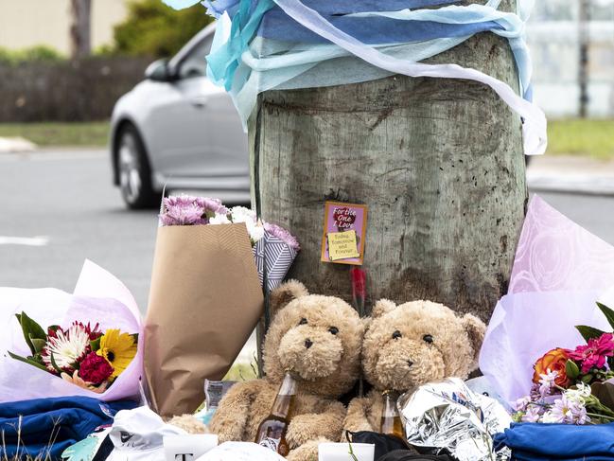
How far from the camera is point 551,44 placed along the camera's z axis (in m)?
25.4

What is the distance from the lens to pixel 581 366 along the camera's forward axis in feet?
10.8

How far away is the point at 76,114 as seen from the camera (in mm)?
26859

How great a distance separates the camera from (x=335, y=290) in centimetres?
378

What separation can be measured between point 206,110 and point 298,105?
22.9ft

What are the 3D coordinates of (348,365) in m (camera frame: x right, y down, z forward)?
(0.12, 0.38, 3.47)

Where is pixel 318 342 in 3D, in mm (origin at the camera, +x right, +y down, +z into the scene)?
(31, 309, 3396)

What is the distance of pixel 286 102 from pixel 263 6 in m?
0.30

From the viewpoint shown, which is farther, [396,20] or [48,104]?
[48,104]

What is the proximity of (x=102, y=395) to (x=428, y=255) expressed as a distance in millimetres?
1057

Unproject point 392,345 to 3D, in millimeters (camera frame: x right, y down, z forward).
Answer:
(234, 317, 3365)

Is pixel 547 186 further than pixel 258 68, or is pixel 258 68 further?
pixel 547 186

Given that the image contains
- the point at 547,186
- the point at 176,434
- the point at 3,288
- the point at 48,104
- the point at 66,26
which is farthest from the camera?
the point at 66,26

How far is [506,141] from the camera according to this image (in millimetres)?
3766

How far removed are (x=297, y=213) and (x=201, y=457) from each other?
993mm

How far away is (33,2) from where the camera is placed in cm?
3803

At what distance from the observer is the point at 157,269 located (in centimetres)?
375

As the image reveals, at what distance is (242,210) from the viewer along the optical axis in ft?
12.6

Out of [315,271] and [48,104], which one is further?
[48,104]

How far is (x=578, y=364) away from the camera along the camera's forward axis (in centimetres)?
330

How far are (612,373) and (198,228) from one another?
4.15ft

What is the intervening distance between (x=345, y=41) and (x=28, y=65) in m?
23.9

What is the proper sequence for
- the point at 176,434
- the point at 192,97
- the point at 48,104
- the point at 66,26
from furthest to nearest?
the point at 66,26 → the point at 48,104 → the point at 192,97 → the point at 176,434
